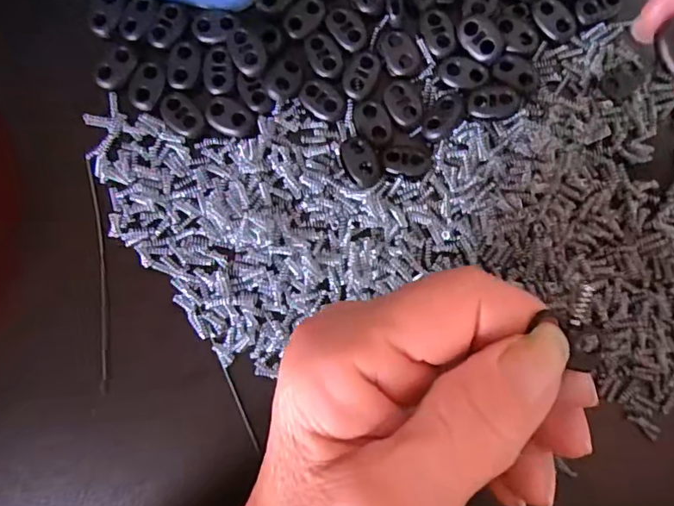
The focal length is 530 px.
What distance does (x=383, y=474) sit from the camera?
0.371 ft

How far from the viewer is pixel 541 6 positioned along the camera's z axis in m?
0.224

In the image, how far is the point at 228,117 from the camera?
9.10 inches

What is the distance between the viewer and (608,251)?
21.9 cm

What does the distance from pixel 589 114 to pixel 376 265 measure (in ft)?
0.366

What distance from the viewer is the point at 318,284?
8.91 inches

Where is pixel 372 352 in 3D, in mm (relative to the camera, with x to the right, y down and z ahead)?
(8, 23, 124)

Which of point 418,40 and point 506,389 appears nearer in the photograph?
point 506,389

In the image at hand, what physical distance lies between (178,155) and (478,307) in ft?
0.525

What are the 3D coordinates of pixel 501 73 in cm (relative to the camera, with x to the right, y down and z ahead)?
(7.0, -7.7, 22.4)

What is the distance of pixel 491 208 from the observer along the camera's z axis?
218mm

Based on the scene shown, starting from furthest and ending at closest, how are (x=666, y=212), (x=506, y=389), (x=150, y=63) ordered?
(x=150, y=63) → (x=666, y=212) → (x=506, y=389)

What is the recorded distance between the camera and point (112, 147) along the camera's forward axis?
0.782 ft

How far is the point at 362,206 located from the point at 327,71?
6.1 cm

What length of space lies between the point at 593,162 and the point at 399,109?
0.086 meters

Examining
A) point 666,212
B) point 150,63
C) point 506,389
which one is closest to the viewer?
point 506,389

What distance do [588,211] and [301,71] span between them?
0.135m

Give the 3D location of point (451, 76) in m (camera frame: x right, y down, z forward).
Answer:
(0.049, -0.076, 0.226)

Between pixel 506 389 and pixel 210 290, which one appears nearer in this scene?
pixel 506 389

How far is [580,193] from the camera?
0.217 metres

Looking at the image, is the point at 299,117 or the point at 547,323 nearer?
the point at 547,323

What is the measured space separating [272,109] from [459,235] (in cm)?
9.7

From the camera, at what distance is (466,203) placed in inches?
8.60
